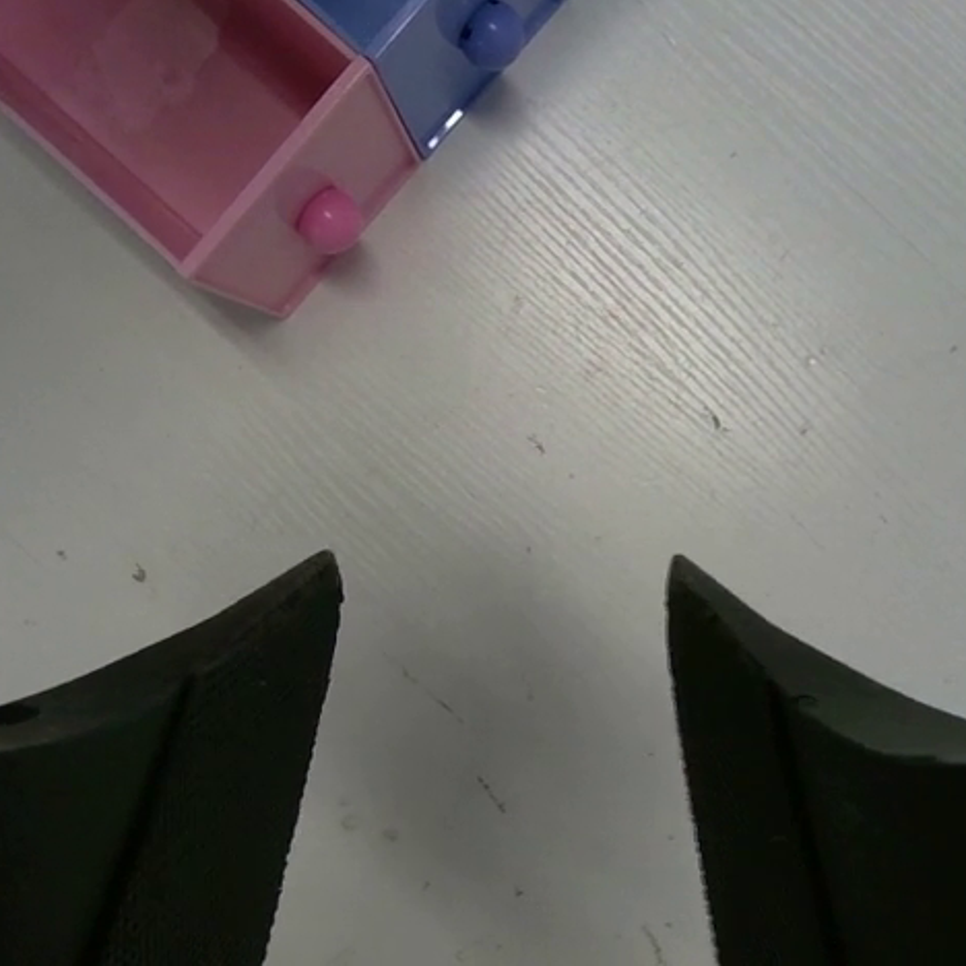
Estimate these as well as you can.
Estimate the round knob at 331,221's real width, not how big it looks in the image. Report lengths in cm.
1.8 centimetres
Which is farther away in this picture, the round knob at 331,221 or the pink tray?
The pink tray
